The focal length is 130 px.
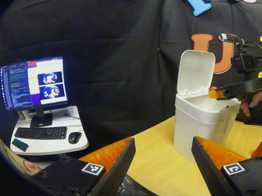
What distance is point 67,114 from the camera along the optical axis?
0.672 m

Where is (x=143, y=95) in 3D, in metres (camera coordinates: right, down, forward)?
(0.092, -0.020, 0.934)

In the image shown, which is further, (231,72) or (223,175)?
(231,72)

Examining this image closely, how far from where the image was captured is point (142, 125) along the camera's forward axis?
1027 millimetres

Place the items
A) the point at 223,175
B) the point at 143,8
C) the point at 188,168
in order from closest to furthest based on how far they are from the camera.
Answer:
1. the point at 223,175
2. the point at 188,168
3. the point at 143,8

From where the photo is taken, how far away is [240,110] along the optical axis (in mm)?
516

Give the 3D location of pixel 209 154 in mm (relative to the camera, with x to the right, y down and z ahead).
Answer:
(68, 64, 87)

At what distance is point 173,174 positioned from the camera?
1.148 ft

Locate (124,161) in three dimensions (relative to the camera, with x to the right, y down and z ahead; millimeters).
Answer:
(-12, 71, 107)

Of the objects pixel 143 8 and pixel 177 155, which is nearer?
pixel 177 155

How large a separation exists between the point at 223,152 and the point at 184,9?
1.013 metres

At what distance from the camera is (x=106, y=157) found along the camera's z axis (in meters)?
0.105

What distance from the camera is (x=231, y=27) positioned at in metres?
0.417

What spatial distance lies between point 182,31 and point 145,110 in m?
0.755

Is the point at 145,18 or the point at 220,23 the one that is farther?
the point at 145,18

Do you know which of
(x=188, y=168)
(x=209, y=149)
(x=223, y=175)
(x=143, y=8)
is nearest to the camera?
(x=223, y=175)

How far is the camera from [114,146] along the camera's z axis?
0.418 ft

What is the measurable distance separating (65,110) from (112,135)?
469 millimetres

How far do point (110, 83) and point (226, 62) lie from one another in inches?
30.29

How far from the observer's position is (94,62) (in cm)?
75.6

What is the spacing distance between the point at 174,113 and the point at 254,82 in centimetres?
81.6

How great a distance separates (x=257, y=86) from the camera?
0.424 feet

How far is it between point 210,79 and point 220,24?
467 millimetres
